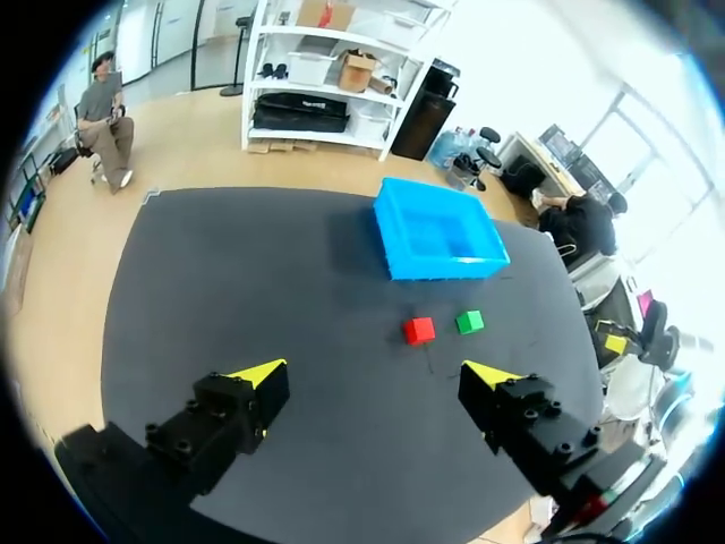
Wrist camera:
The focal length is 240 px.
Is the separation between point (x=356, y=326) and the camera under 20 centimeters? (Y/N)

N

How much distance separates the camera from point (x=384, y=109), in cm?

Estimated at 158.1 centimeters.

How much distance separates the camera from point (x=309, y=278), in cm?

Depth: 32.6 centimeters.

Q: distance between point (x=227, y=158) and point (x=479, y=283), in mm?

1763 millimeters

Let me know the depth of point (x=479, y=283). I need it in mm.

Roughly 435 millimeters from the viewpoint.

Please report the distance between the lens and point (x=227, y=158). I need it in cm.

I'd say 131.8 centimeters.

